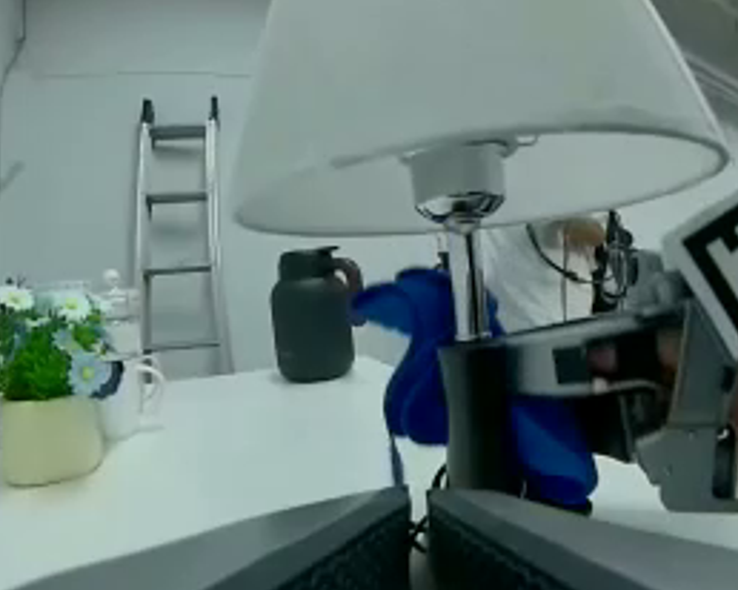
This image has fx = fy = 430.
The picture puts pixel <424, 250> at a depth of 2.65 m.
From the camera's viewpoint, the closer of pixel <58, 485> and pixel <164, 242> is pixel <58, 485>.
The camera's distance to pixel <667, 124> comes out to 0.09 m.
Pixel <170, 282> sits 2.16 m from the camera.
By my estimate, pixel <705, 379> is 0.17 m from the camera.
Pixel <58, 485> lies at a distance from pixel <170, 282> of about 1.95 m.
